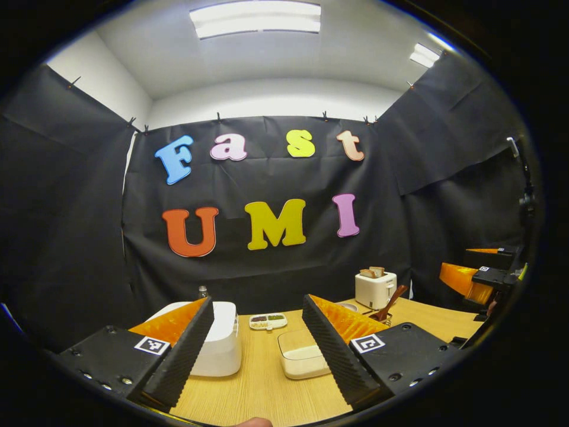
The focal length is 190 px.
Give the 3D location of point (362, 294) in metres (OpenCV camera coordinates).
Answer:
(0.343, 0.387, 0.695)

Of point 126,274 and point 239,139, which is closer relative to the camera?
point 126,274

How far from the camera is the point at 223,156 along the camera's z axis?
101.7 cm

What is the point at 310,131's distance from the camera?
1.124m

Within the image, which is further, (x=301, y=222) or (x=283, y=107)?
(x=283, y=107)

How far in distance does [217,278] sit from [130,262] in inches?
20.79

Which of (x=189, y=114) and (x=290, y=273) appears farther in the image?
(x=189, y=114)

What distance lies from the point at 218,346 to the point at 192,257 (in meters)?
0.723

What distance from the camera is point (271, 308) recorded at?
3.020 feet

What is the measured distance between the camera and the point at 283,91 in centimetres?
160.0

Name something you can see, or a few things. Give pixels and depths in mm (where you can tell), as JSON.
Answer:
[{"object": "rice cooker", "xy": [222, 341], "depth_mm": 265}, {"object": "counter", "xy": [264, 385]}]

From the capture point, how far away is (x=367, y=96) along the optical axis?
5.013 feet

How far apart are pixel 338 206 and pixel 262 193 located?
0.439m

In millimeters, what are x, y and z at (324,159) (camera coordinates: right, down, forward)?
(247, -365, 1085)

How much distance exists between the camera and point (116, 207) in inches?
28.94

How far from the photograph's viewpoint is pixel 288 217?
101.2cm

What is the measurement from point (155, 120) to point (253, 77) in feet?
4.112

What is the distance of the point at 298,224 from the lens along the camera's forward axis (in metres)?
1.014
